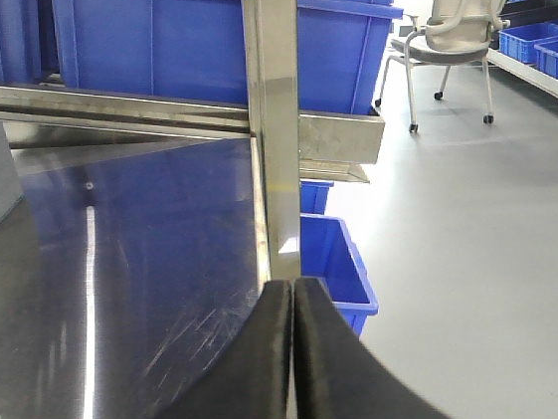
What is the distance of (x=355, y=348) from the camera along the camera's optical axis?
0.280 ft

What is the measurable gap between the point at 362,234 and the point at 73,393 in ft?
5.476

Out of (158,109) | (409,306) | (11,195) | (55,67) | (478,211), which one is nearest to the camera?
(11,195)

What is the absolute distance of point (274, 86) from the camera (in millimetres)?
608

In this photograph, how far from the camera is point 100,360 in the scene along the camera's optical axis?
310 millimetres

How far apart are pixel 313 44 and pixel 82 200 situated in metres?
0.382

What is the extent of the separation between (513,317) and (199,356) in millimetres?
1413

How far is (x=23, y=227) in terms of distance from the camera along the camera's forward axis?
44.8 cm

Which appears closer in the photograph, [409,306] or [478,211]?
[409,306]

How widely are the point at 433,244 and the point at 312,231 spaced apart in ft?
2.424

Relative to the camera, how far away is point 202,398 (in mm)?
71

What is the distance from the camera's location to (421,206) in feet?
6.792

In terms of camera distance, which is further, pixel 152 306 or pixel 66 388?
pixel 152 306

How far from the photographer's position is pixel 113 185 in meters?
0.524

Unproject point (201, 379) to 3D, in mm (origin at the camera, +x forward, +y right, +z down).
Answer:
(77, -12, 26)

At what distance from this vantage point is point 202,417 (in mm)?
65

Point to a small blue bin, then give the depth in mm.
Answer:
[334, 259], 1235 mm

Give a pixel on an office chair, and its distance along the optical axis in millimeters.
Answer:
(459, 24), 2587 millimeters

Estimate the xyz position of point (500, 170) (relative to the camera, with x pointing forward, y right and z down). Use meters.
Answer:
(2.338, 1.055, -0.185)
